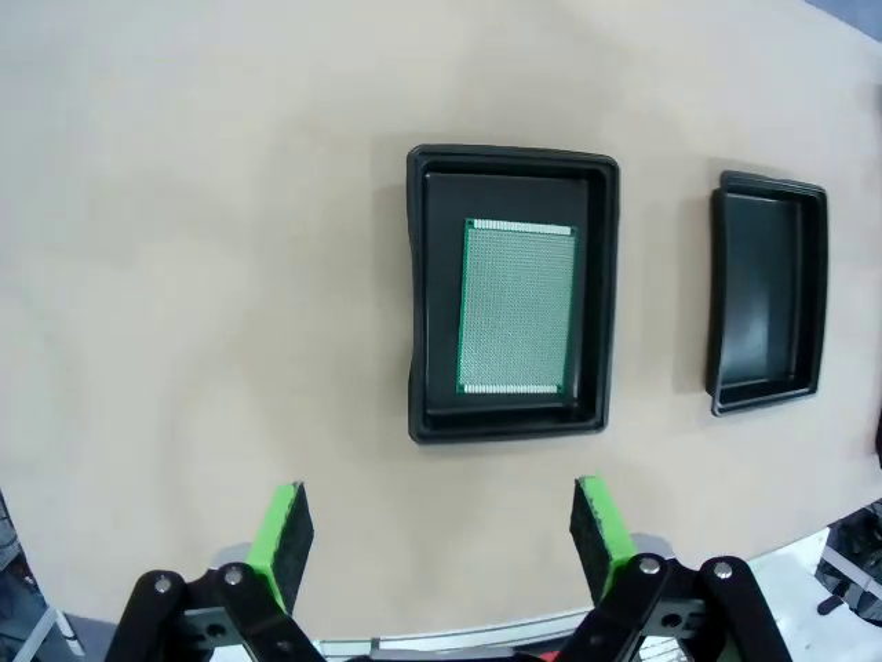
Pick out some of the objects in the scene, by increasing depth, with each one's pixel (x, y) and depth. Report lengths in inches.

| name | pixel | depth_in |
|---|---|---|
| black plastic tray | [448, 185] | 12.6 |
| green perforated circuit board | [517, 294] | 13.4 |
| black plastic tray | [769, 237] | 14.2 |

